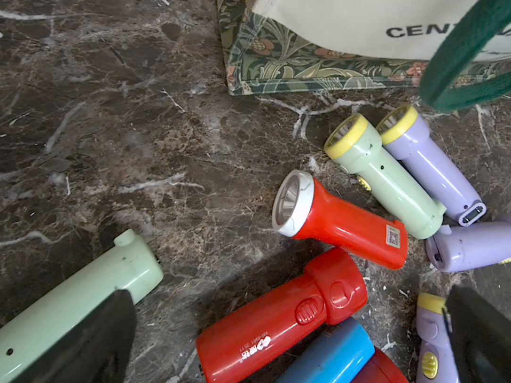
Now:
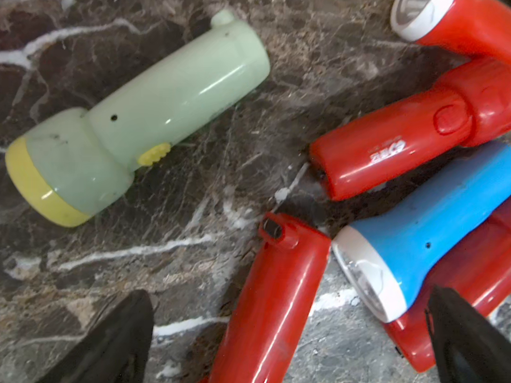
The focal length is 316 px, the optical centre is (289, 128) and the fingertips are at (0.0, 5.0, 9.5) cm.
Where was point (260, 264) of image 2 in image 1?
out of view
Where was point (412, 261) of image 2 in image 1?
out of view
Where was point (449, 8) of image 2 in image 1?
[307, 215]
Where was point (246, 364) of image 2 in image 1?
out of view
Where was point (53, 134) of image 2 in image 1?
out of view
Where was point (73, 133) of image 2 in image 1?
out of view
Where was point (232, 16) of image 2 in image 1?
[134, 233]
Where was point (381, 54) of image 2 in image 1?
[266, 239]
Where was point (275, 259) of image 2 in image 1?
out of view
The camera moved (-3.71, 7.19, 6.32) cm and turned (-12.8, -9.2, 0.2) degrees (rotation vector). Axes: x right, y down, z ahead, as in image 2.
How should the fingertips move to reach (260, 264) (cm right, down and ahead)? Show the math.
In image 1: out of view, so can't triangulate
Depth by eye ≈ 16.2 cm
Right of the camera ≈ -1.5 cm
Down from the camera ≈ 6.5 cm
Offset = (right, down, depth) - fingertips = (-1.5, 6.5, 16.2) - (0.0, 5.0, 9.5) = (-1.5, 1.5, 6.7) cm
Between the fingers? no
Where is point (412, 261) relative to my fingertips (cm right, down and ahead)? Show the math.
In image 1: out of view, so can't triangulate
Depth by eye ≈ 15.7 cm
Right of the camera ≈ 6.1 cm
Down from the camera ≈ 6.2 cm
Offset = (right, down, depth) - fingertips = (6.1, 6.2, 15.7) - (0.0, 5.0, 9.5) = (6.1, 1.2, 6.2) cm
Between the fingers? no
